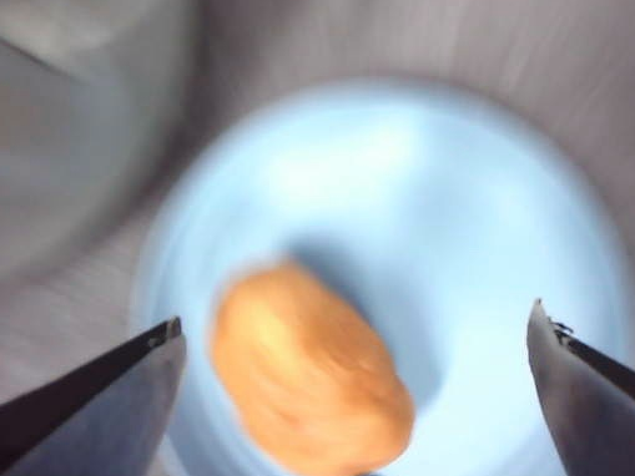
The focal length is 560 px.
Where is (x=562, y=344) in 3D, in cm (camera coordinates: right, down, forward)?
(5.0, 2.2, 11.4)

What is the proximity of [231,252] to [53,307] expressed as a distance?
9.0 centimetres

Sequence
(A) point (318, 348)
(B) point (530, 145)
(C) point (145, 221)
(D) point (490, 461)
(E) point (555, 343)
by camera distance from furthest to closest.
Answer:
(C) point (145, 221) → (D) point (490, 461) → (B) point (530, 145) → (A) point (318, 348) → (E) point (555, 343)

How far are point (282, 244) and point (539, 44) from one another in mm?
143

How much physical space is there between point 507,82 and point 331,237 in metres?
0.103

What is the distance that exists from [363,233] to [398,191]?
24 millimetres

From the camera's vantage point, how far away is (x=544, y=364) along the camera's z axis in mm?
120

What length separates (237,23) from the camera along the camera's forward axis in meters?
0.257

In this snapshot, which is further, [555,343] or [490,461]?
[490,461]

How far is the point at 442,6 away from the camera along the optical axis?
244mm

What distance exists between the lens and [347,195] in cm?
24.6

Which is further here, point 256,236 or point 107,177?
point 256,236

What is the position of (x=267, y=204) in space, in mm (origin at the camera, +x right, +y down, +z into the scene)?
(-22, -15, 249)

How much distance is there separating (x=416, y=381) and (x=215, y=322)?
0.091 m

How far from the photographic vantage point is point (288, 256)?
251 millimetres

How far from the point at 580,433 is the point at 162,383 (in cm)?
8.3

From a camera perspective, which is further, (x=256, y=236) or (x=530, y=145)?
(x=256, y=236)

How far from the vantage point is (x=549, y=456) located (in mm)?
234

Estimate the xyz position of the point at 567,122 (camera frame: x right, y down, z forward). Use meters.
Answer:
(0.109, -0.051, 0.238)

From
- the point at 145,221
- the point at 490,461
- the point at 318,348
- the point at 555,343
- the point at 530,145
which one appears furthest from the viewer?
the point at 145,221

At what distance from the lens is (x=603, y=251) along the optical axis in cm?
22.3

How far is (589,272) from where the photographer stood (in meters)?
0.229

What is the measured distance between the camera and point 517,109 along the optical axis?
0.791ft
